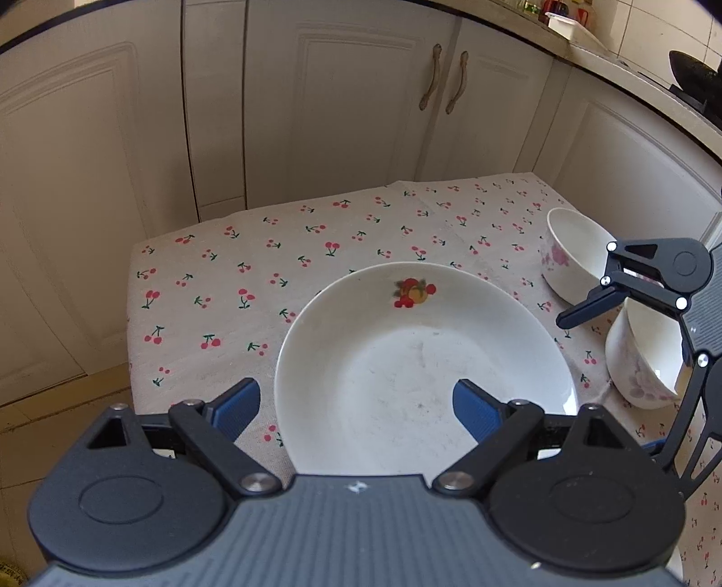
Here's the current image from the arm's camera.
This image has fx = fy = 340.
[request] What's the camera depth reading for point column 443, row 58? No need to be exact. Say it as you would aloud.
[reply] Forty-eight centimetres.
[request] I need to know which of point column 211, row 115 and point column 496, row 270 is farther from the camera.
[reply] Point column 211, row 115.
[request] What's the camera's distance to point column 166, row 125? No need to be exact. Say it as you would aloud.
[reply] Thirty-six centimetres.
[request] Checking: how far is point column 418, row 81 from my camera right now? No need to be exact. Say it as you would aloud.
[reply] Fifty-one centimetres.
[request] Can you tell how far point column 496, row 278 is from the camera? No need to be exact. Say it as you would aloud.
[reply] Twenty-seven centimetres.
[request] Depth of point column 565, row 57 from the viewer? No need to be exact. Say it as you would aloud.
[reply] Fifty-two centimetres.
